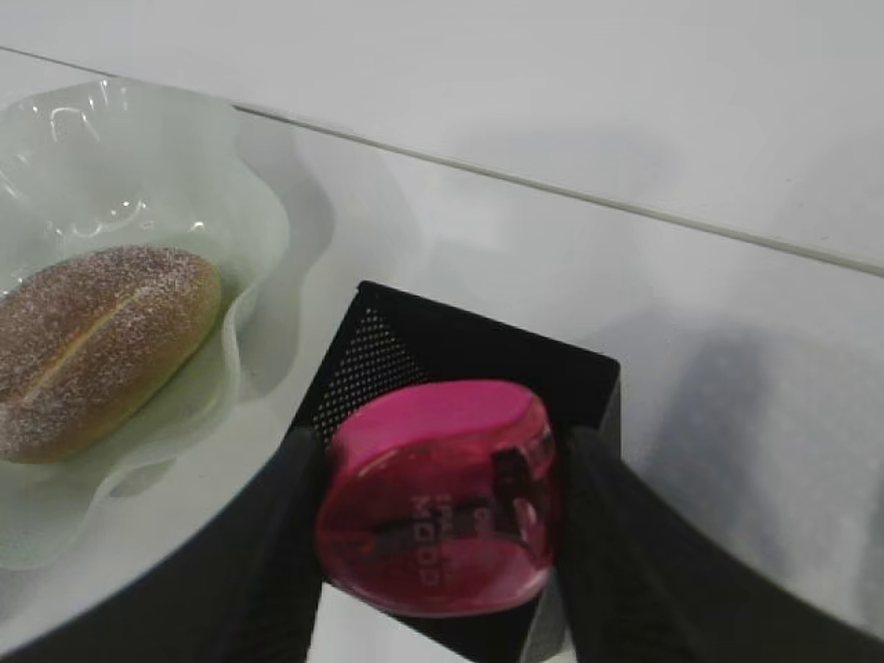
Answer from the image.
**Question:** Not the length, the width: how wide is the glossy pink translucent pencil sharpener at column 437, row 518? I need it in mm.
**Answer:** 37 millimeters

